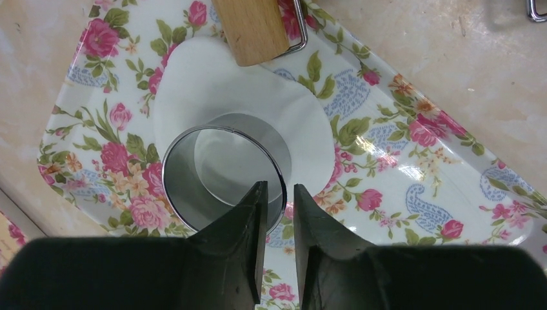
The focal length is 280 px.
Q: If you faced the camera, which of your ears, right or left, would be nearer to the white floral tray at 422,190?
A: left
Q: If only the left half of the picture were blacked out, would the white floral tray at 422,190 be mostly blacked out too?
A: no
